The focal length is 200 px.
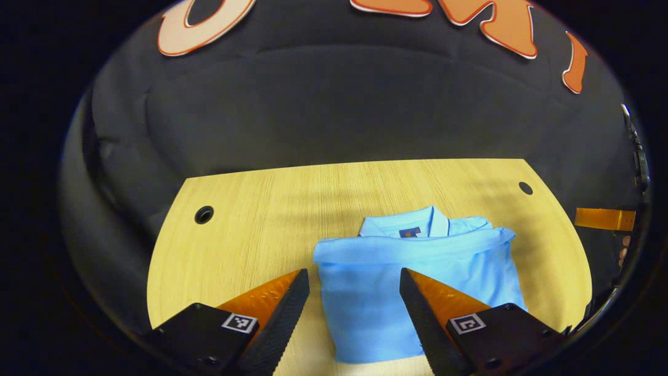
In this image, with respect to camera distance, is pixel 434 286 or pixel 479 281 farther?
pixel 479 281

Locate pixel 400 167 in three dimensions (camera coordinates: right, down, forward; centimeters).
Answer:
(16.2, -5.6, 45.7)

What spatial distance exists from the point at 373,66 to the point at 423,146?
245 millimetres

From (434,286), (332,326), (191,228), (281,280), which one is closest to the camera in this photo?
(434,286)

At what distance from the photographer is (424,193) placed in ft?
1.298

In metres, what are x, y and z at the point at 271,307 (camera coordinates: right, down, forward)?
(-0.038, 0.076, 0.089)

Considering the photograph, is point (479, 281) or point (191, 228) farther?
point (191, 228)

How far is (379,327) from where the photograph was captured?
20.1cm

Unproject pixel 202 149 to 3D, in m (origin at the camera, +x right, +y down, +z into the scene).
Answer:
(-0.331, -0.109, 0.405)

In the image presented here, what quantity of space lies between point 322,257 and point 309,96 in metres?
0.313

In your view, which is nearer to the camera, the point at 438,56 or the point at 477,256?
the point at 438,56

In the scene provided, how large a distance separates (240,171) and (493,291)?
0.635 metres

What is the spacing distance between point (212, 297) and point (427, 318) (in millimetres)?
353

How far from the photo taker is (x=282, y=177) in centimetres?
46.5

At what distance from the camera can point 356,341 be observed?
7.43 inches

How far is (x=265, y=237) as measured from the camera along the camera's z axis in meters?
0.348

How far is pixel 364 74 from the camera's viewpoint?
0.278 meters

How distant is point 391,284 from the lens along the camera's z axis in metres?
0.256

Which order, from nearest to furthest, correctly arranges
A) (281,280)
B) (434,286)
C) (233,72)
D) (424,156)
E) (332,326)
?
1. (434,286)
2. (281,280)
3. (332,326)
4. (233,72)
5. (424,156)

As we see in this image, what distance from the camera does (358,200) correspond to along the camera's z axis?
0.397m

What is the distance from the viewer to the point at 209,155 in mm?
422

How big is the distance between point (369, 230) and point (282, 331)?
0.894 feet

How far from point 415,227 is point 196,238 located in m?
0.459
